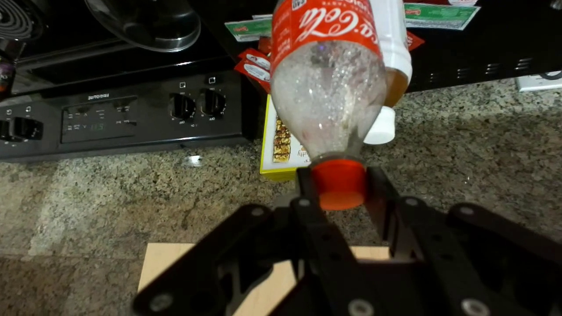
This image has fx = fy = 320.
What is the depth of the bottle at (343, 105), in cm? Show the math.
Real span ≈ 6.1 cm
Opposite edges: (274, 105), (382, 105)
Span in the image = 382 − 274 = 108 px
Distance from the camera = focal length × real span / span in the image = 320 × 6.1 / 108 = 18.1 cm
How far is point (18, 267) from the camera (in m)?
0.80
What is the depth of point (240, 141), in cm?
66.5
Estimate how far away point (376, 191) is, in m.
0.15
